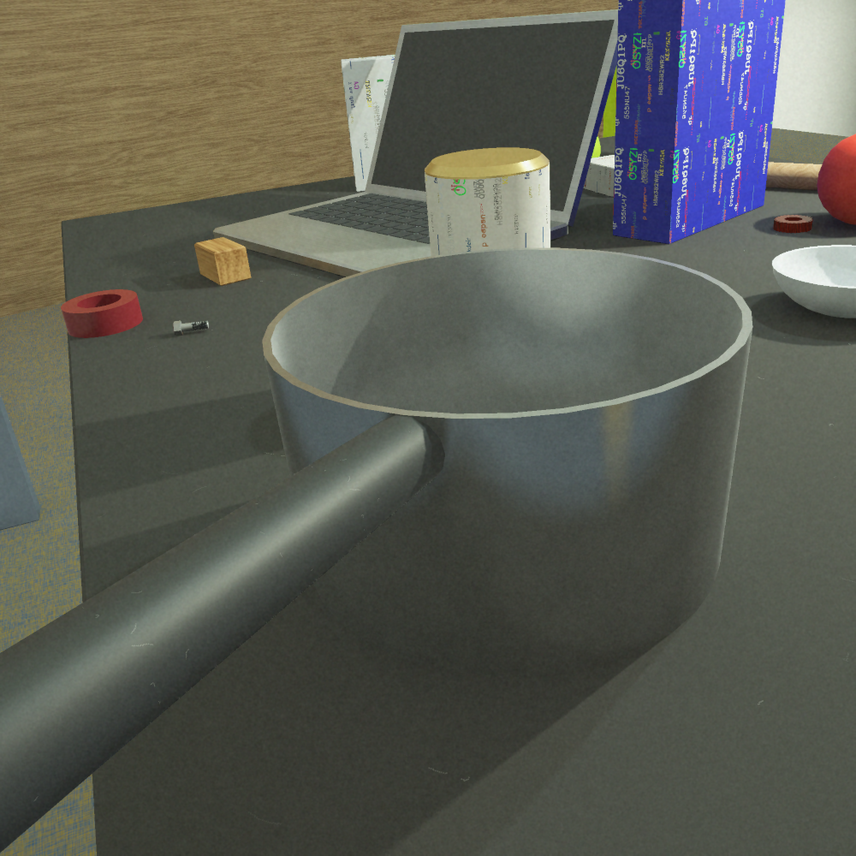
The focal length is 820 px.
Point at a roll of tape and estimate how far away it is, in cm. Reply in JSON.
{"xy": [102, 317], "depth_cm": 59.1}
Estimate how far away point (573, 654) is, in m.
0.26
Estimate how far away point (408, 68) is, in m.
0.90
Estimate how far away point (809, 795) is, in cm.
21.7
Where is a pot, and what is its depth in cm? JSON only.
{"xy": [493, 520], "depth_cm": 23.5}
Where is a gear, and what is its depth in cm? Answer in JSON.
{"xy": [793, 223], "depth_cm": 69.1}
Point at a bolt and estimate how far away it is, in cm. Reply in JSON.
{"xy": [188, 327], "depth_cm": 58.3}
